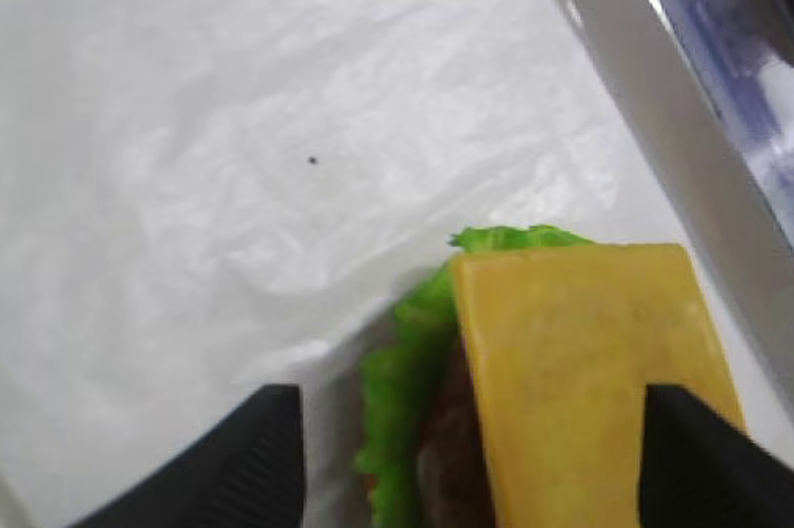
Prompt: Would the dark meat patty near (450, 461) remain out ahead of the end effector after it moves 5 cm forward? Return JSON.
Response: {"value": false}

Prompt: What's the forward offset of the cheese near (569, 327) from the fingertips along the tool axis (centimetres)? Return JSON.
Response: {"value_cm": 5.6}

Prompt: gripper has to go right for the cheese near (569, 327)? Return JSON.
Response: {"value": true}

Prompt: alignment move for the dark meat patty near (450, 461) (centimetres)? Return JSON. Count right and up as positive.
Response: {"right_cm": -0.5, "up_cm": -2.8}

